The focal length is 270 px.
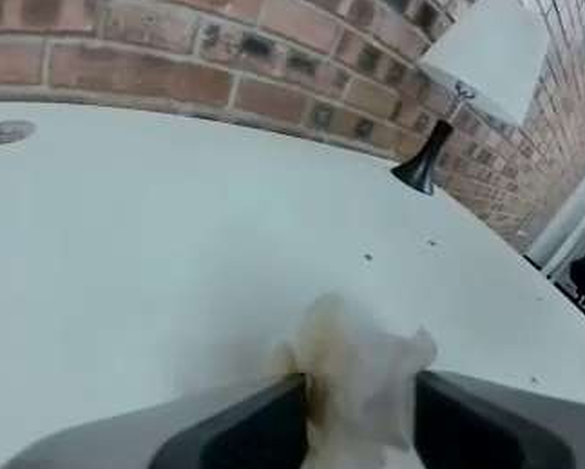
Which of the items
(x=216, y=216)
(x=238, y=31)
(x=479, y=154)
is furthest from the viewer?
(x=479, y=154)

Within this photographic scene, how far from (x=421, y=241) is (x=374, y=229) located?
0.067 m

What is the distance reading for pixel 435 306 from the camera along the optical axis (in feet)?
0.681

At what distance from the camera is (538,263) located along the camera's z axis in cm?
230.6

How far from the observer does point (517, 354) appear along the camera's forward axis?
0.602 feet

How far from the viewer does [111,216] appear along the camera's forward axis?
0.178 m

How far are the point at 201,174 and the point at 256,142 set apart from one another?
0.139m

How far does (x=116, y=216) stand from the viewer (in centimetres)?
18.0

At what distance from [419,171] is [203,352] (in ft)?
1.555

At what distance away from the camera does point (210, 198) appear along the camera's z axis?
23.3 cm

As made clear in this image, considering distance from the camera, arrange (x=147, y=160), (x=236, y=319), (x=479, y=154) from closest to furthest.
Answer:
(x=236, y=319)
(x=147, y=160)
(x=479, y=154)

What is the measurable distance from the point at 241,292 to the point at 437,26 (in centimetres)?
56.6

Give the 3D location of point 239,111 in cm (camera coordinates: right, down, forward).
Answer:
(-8.2, -18.1, 39.4)

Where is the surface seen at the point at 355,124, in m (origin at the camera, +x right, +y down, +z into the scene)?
(0.114, -0.211, 0.488)

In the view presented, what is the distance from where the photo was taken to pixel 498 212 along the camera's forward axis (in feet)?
3.755

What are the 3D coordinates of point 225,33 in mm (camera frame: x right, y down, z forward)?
(-96, -256, 313)

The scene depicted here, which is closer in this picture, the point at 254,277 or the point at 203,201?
the point at 254,277

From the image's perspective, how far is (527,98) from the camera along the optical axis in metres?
0.322

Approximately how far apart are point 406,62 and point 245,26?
29.9cm

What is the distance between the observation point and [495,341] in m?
0.191

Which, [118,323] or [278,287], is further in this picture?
[278,287]

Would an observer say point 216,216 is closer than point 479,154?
Yes

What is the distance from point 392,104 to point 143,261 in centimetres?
51.0
